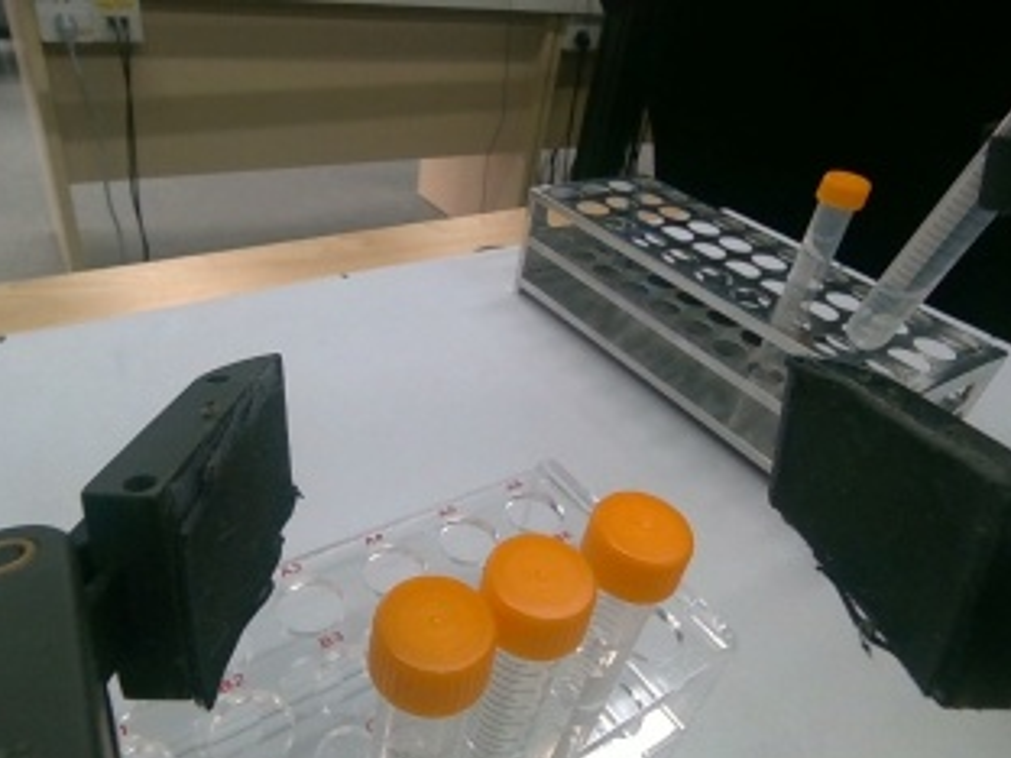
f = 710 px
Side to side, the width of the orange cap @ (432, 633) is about 2.0 centimeters.
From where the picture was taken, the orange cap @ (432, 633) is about 11.4 centimeters away.
